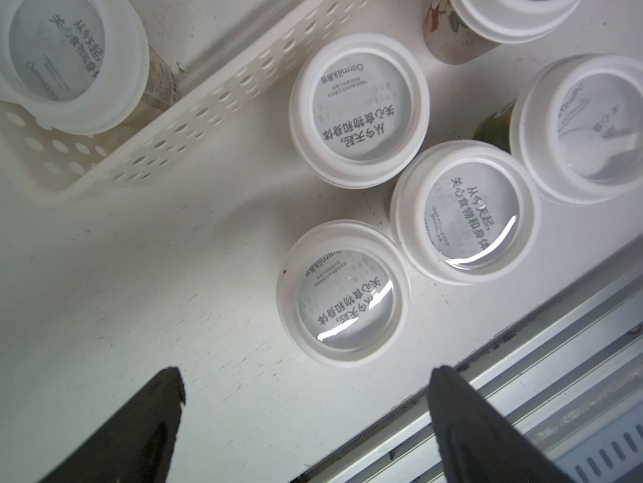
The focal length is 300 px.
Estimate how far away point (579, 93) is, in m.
0.15
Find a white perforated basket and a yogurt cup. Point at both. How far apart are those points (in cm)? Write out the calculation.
White perforated basket: pixel (59, 165), depth: about 15.6 cm
Yogurt cup: pixel (359, 98), depth: about 15.3 cm
Offset across the image: about 15.8 cm
Depth offset = 15.6 - 15.3 = 0.3 cm
Straight-line distance = sqrt(offset across the image^2 + depth offset^2) = sqrt(15.8^2 + 0.3^2) = 15.8 cm
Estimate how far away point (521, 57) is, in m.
0.22
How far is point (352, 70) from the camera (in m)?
0.15
